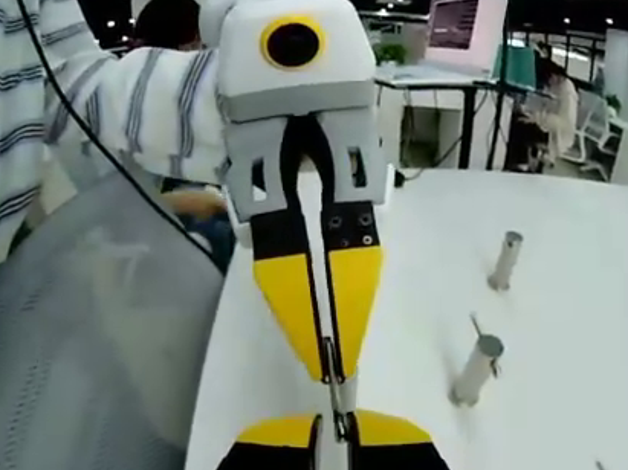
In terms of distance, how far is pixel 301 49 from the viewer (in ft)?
0.403

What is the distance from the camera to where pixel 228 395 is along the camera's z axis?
0.222 meters

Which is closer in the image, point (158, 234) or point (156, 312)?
point (156, 312)

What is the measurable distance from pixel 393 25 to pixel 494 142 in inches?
151.77

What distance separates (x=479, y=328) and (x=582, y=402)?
12.4 centimetres

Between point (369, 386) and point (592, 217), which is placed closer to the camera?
point (369, 386)

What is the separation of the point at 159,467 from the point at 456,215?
0.456 meters

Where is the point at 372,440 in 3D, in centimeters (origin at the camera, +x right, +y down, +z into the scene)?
(1.7, 5.9, 7.9)

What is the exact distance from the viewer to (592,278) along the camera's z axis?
0.298 metres

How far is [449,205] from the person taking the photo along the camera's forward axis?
461mm

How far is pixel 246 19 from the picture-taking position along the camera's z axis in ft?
0.370

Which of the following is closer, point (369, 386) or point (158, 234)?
point (369, 386)

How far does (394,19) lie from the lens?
425.3 centimetres

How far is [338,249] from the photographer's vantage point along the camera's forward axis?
12.2 centimetres

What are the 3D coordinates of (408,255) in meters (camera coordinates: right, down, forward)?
(0.108, 0.022, 0.360)

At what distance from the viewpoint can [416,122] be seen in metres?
2.112

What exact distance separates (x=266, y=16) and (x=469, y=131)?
902 millimetres

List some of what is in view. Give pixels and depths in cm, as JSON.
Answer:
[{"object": "cotter pin", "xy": [338, 389], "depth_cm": 10.5}]
